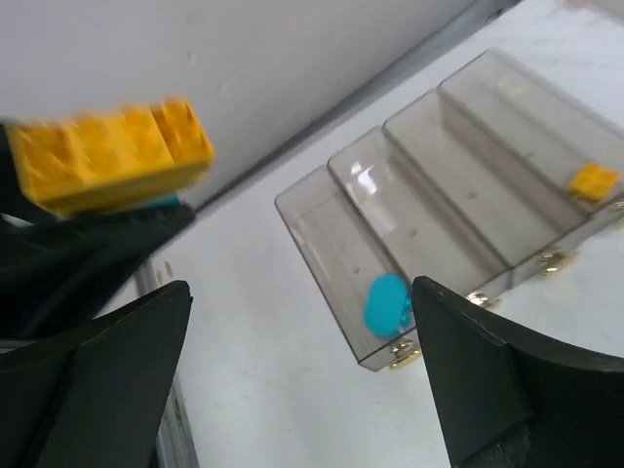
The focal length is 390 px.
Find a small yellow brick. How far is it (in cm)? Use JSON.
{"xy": [593, 181], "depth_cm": 37.4}
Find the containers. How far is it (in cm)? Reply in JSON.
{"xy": [322, 234], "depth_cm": 49.3}
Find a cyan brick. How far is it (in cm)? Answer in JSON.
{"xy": [387, 303], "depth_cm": 38.8}
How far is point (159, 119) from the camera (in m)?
0.152
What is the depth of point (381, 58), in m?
0.634
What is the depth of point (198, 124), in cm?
15.5
